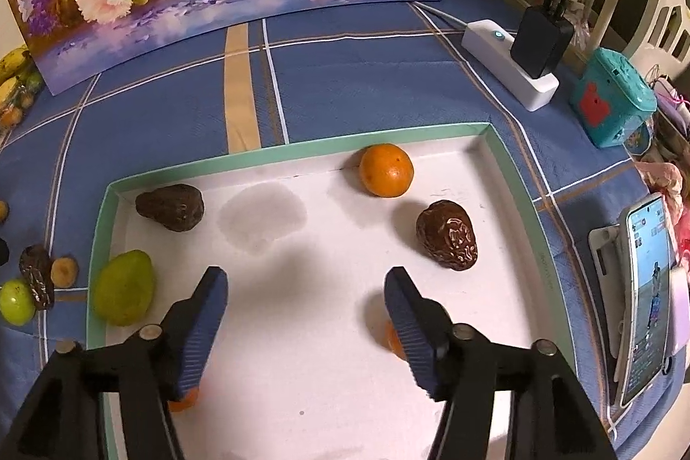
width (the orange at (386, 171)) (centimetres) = 3.6
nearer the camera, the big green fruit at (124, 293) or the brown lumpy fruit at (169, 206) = big green fruit
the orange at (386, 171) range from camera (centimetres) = 18.4
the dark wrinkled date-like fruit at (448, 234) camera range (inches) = 6.2
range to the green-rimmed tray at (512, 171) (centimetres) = 17.5
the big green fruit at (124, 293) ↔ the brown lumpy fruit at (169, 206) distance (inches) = 2.5
